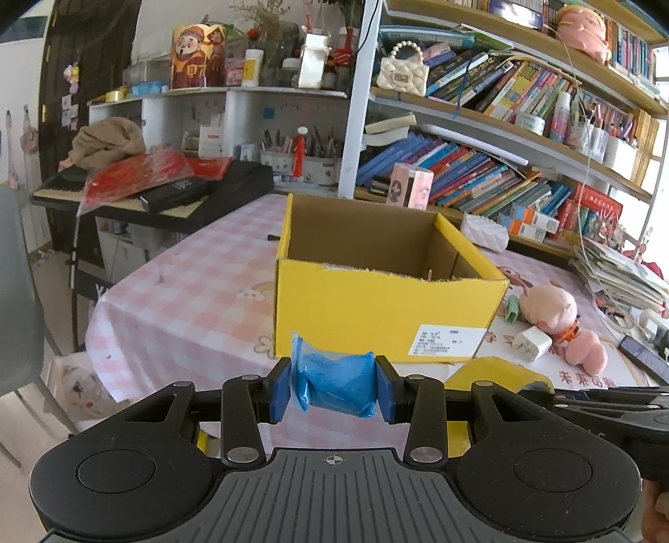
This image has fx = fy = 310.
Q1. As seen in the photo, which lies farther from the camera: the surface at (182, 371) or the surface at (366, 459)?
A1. surface at (182, 371)

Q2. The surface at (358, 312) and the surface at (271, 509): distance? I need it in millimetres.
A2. 253

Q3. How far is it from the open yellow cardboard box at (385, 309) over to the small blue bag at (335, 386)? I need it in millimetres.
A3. 176

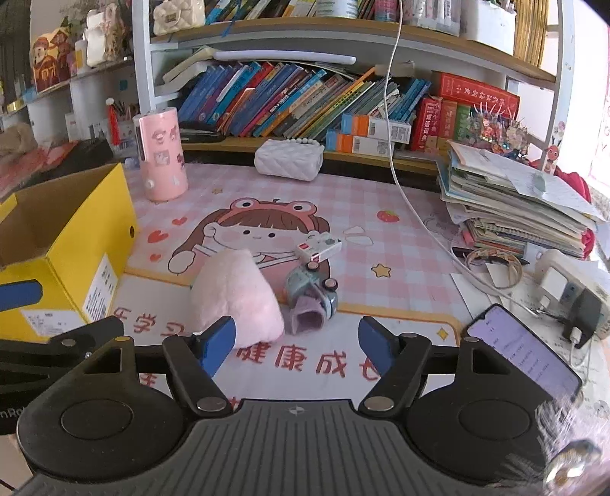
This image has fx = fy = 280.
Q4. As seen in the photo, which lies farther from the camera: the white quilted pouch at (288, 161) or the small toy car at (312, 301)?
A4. white quilted pouch

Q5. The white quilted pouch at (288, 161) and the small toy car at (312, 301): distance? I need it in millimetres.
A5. 328

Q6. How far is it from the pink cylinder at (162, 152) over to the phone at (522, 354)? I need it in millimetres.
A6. 573

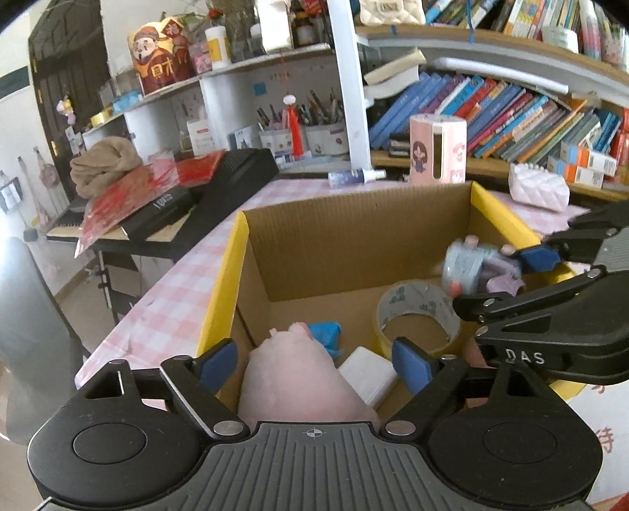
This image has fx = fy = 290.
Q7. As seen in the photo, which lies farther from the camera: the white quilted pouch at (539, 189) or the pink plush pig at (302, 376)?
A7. white quilted pouch

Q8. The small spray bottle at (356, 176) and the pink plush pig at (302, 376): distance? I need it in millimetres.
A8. 476

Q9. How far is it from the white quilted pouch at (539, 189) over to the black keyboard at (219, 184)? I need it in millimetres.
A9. 625

